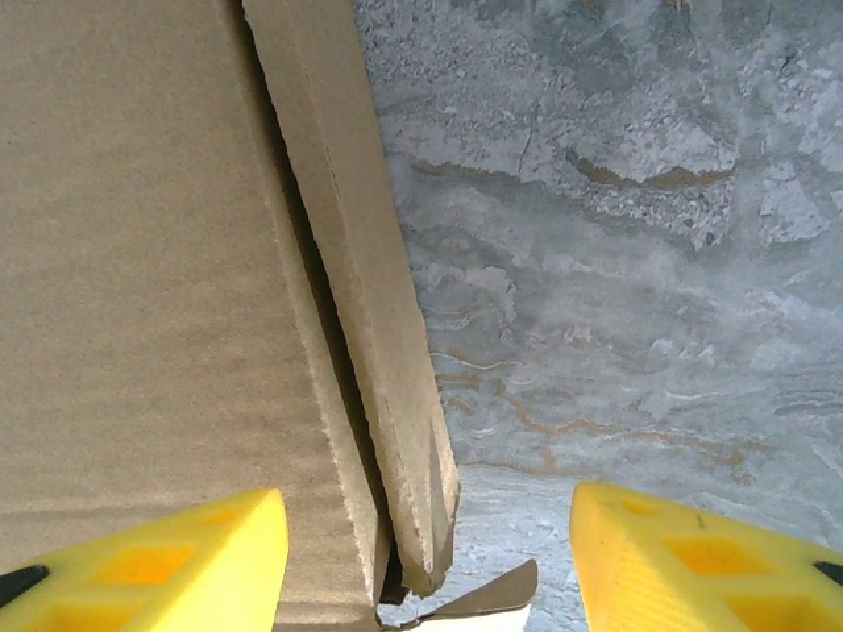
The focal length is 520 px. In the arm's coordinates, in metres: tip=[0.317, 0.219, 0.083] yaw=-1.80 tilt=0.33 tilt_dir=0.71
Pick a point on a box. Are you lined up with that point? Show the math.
Box: pixel (212, 339)
Going straight down, the gripper lands at: (485, 380)
Offset right in the image ≈ -0.047 m
Offset up in the image ≈ 0.028 m
Image right, in the arm's axes = (cos(yaw), sin(yaw)) = (cos(-1.80), sin(-1.80)) = (-0.227, -0.974)
Image up, in the arm's axes = (-sin(yaw), cos(yaw)) = (0.974, -0.227)
Move = offset right × image right + offset up × image up = -0.047 × (-0.227, -0.974) + 0.028 × (0.974, -0.227) = (0.038, 0.039) m
Target = tip + move = (0.317, 0.219) + (0.038, 0.039) = (0.355, 0.258) m
Distance to move = √(0.038² + 0.039²) = 0.054 m
Lined up (within 0.02 m)? 0.054 ≥ 0.02, so no
